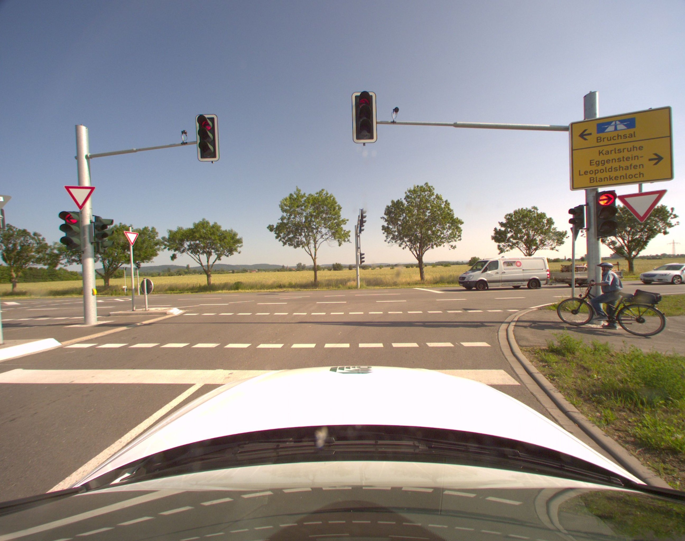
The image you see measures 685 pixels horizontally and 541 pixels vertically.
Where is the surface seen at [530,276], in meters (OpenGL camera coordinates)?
(12.66, -0.53, -17.68)

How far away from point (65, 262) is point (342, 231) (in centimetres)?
3894

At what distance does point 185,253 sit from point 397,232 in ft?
92.7

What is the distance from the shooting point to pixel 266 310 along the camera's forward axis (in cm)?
1032

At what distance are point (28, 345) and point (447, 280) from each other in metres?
34.6

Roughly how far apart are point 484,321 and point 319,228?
1209 inches

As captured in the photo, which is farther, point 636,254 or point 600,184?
point 636,254

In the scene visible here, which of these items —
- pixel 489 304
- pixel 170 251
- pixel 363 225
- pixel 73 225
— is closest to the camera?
pixel 73 225

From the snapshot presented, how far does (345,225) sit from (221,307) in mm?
23907

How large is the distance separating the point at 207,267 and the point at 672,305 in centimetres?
3943

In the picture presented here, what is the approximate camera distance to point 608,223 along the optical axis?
33.5 metres

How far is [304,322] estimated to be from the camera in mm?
7658

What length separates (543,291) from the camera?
1544cm

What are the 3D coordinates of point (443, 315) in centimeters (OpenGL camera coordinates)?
(312, -149, -834)

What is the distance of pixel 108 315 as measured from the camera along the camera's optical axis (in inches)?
378

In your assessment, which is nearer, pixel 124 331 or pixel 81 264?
pixel 124 331

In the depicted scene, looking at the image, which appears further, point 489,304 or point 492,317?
point 489,304

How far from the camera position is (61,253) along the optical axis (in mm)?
34064

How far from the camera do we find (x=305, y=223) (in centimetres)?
3523

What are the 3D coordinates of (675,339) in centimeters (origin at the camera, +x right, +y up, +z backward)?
(703, -148, -550)

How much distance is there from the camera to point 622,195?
21.5 feet

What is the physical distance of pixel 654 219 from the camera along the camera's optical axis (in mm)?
31969

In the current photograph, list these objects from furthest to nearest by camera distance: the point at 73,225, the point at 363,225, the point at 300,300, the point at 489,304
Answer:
the point at 363,225, the point at 300,300, the point at 489,304, the point at 73,225
